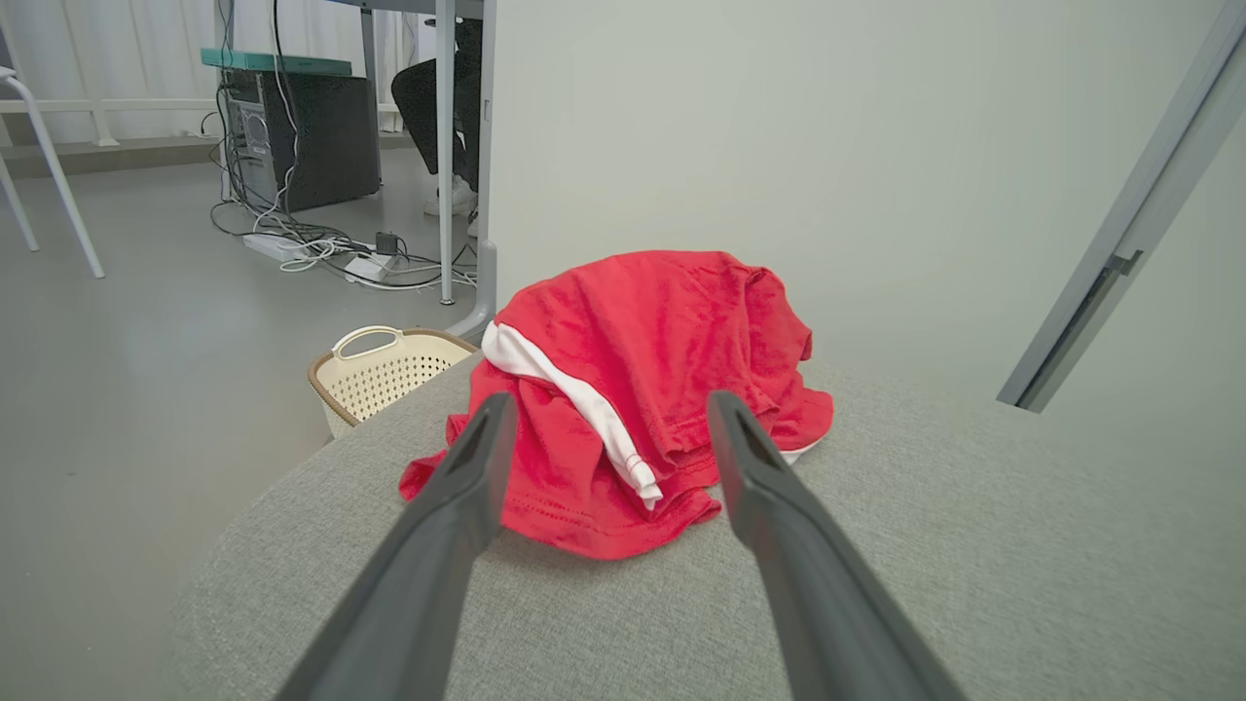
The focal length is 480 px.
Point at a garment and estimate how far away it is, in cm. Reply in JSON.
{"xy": [642, 320], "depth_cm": 28.5}
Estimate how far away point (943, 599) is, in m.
0.223
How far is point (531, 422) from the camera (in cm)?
25.2
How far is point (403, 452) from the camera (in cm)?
28.1
